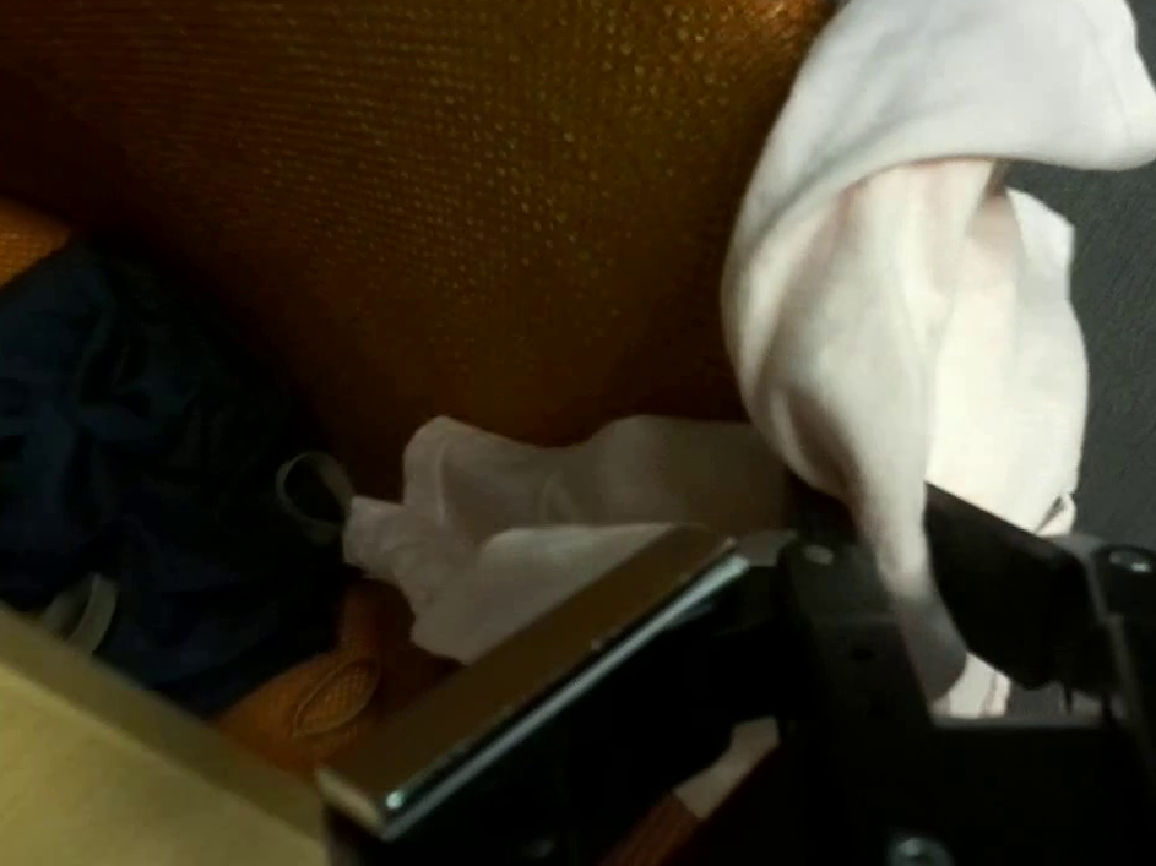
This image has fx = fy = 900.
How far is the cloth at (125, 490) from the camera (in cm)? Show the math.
Physical size ≈ 14.4 cm
Endpoints: (65, 592), (221, 329)
Apparent size = √((221 − 65)² + (592 − 329)²) = 306 px
Distance from the camera = focal length × physical size / apparent size = 900 × 14.4 / 306 = 42.4 cm
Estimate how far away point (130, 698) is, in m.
0.222
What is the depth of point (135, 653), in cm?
43.0
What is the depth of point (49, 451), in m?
0.424
